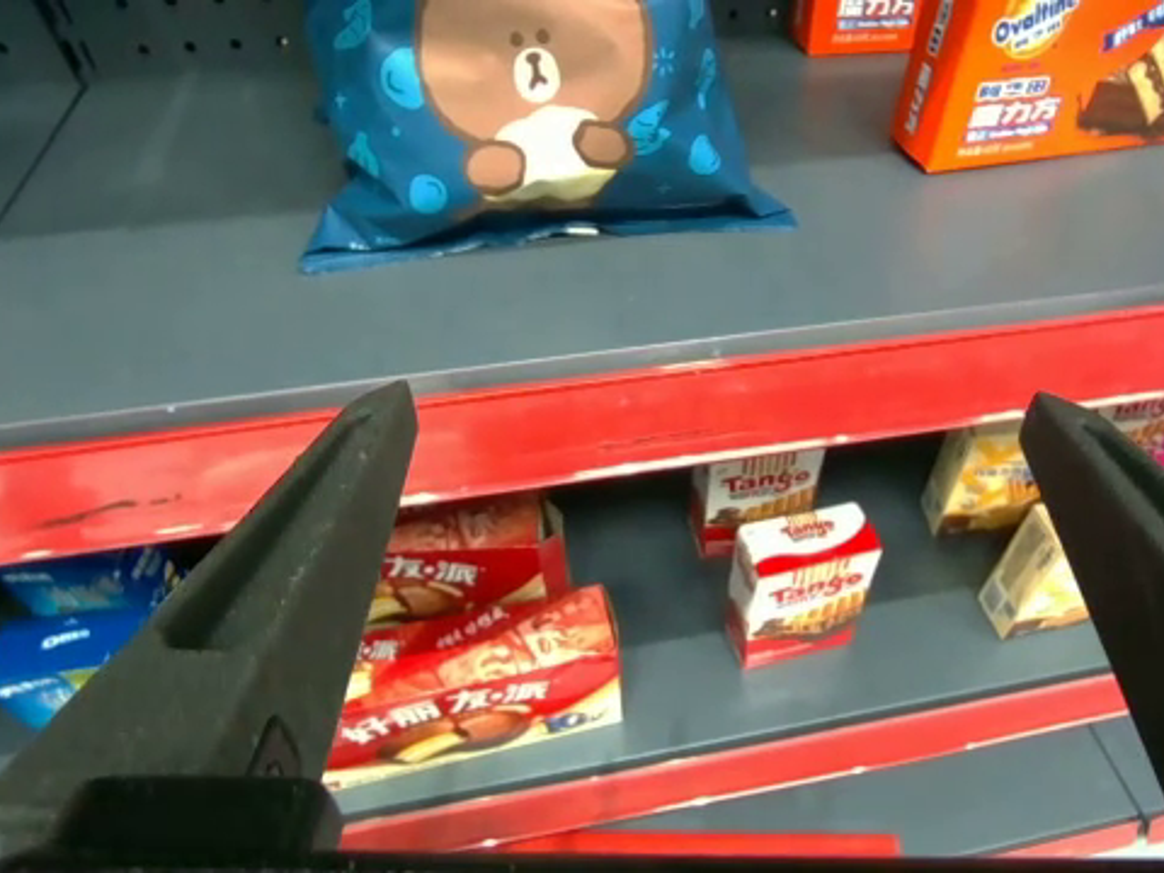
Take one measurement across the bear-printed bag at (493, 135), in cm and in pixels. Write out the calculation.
Actual span ≈ 16.8 cm
Endpoints: (338, 135), (738, 135)
Span in pixels = 738 − 338 = 400 px
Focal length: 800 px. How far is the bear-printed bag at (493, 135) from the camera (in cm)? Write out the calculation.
Distance = focal length × actual span / span in pixels = 800 × 16.8 / 400 = 33.6 cm
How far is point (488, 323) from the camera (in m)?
0.324
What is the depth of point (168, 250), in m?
0.348
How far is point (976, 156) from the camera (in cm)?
40.8
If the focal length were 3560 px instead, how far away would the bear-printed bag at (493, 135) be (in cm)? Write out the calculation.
Distance = focal length × actual span / span in pixels = 3560 × 16.8 / 400 = 149.5 cm
